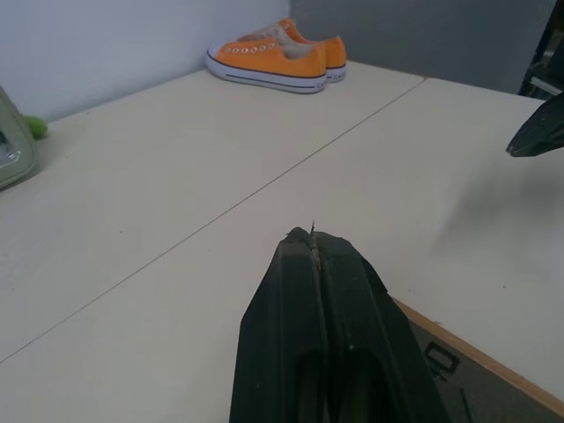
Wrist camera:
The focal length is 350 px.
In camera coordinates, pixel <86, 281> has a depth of 0.288 meters.
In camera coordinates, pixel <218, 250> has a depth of 0.313 meters.
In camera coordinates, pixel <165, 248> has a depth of 0.317 meters.
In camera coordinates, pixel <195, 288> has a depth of 0.282 meters.
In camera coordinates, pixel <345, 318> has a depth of 0.062 meters.
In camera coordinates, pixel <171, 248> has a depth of 0.317 meters.
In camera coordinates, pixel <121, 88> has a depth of 0.619 meters.
